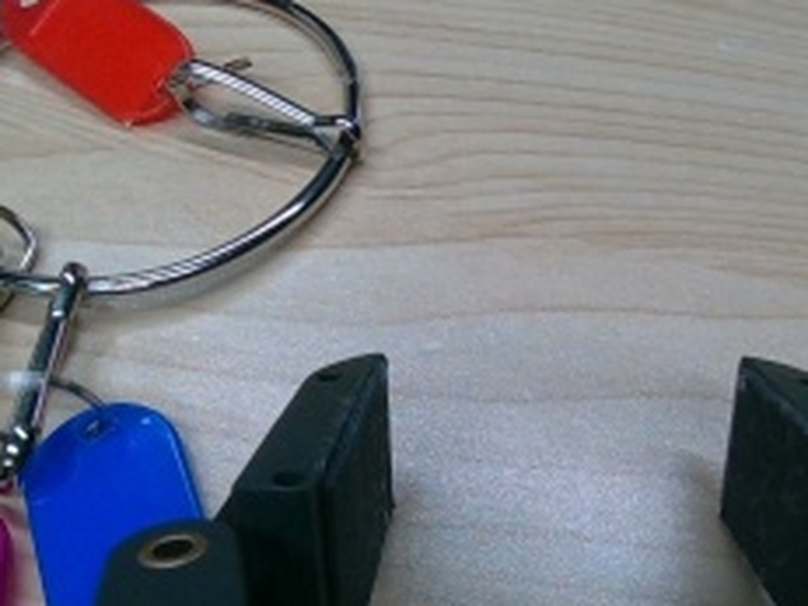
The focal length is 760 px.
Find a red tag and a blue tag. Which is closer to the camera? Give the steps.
Red tag: at (82, 26), depth ≈ 15.0 cm
Blue tag: at (106, 474), depth ≈ 10.6 cm
Compare the depths: 10.6 < 15.0
Closer to the camera: blue tag
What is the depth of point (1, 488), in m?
0.106
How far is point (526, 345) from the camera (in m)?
0.124
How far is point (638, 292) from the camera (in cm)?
13.0
